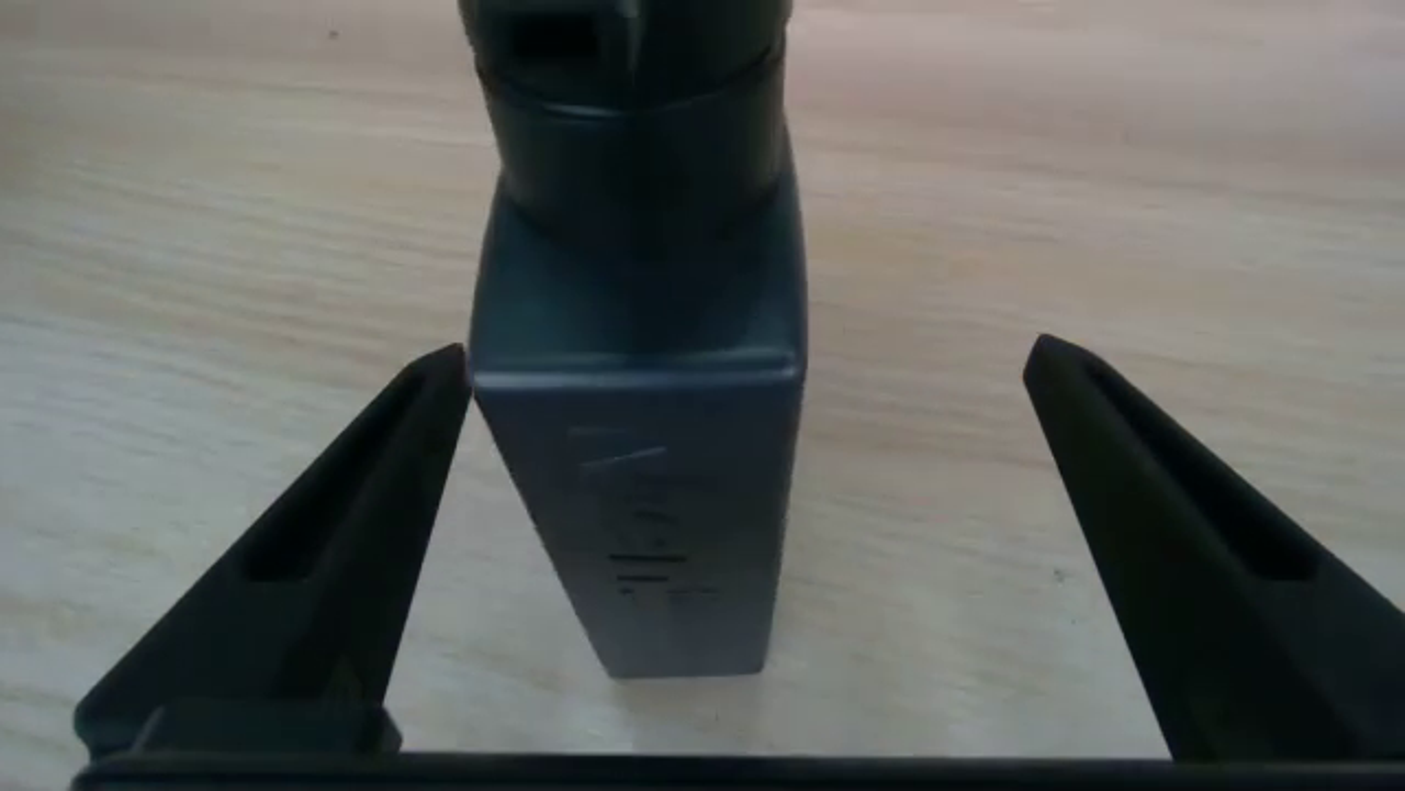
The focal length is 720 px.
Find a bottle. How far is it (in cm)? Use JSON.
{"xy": [637, 332], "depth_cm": 7.3}
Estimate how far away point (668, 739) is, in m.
0.144
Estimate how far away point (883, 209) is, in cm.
24.3
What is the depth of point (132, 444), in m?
0.193
